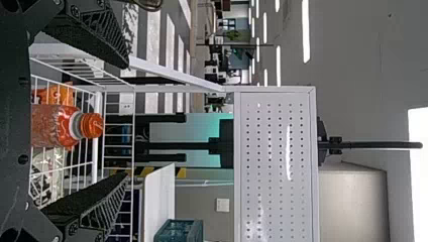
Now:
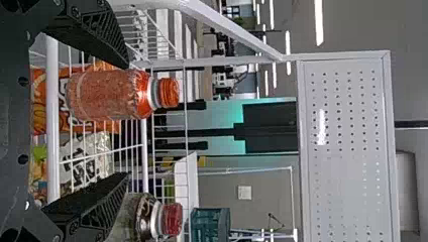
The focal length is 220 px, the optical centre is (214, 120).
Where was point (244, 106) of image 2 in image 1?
[221, 121]
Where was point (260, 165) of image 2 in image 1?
hidden
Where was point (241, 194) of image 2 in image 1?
[220, 206]
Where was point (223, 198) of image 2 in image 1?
[202, 209]
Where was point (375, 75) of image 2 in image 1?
[302, 107]
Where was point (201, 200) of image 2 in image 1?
[177, 211]
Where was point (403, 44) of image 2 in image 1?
[378, 67]
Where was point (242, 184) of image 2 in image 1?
[220, 196]
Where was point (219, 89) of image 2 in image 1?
[211, 99]
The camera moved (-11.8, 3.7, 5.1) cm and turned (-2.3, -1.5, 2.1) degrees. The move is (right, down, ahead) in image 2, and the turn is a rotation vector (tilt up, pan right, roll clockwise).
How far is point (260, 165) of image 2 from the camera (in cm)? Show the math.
Match in image 1: hidden, so can't triangulate
Depth by eye: about 207.5 cm
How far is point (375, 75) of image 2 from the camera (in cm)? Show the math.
Match in image 1: (302, 107)
Lens distortion: small
Without the rotation = (302, 107) rotated by (2.3, 1.5, -2.1) degrees = (308, 95)
Disparity in x = 308 - 375 = -67 px
Pixels from centre = 308 - 214 = 94 px
Depth = (focal length * move right - pixels from centre * move ahead) / disparity = (220 * (-11.8) - 94 * 5.1) / (-67) = (-2596 - 479.4) / (-67) = -3075.4 / (-67) = 45.9 cm
